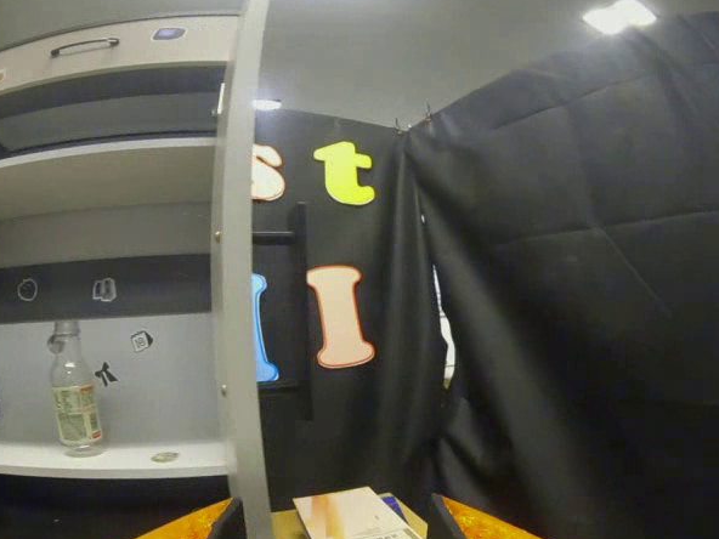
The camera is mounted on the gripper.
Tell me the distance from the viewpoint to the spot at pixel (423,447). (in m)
About 1.049 metres.
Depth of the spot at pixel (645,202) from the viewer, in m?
Approximately 0.616 metres.
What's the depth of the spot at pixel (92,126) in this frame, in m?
Looks like 0.525 metres.
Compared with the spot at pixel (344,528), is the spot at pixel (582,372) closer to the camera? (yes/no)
no
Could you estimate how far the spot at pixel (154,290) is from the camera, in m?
0.595 metres.
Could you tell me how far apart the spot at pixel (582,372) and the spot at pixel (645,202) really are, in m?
It's about 0.435 metres.
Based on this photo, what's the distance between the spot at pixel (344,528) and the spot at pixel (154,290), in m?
About 0.580 metres, straight-line.
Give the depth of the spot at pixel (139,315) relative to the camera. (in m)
Roughly 0.573 metres from the viewpoint.
